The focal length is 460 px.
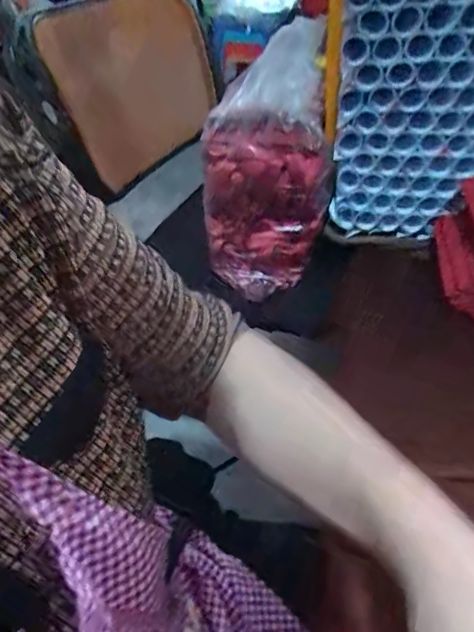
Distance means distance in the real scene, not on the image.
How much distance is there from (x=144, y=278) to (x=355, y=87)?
15.14 inches

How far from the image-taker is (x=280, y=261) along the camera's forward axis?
0.638 meters

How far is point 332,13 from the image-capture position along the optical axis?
0.562m

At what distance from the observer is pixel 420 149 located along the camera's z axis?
0.514m

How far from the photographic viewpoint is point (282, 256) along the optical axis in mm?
633

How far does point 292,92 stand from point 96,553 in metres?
0.572

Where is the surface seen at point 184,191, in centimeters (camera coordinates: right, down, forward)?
(-10.8, -25.6, 94.6)

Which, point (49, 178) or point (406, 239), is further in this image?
point (406, 239)

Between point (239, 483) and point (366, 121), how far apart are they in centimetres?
43.0

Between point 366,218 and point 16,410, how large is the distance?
503 mm

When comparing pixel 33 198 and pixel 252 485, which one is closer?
pixel 33 198

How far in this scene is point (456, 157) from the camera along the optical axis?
1.788ft

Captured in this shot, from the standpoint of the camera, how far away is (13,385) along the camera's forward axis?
0.205 meters

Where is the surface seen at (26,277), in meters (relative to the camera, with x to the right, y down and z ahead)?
(-0.095, -0.017, 0.208)

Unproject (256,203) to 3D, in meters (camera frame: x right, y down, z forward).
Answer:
(0.026, -0.148, 0.607)

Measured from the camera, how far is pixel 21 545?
19.3 cm

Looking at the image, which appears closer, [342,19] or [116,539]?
[116,539]

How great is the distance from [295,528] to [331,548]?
0.040 meters

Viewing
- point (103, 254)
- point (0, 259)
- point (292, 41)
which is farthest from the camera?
point (292, 41)

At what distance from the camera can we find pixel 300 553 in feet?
1.570

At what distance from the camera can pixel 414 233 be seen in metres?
0.592

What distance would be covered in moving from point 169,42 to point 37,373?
89.2 cm

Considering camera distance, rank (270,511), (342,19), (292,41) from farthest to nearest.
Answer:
(292,41) > (342,19) > (270,511)
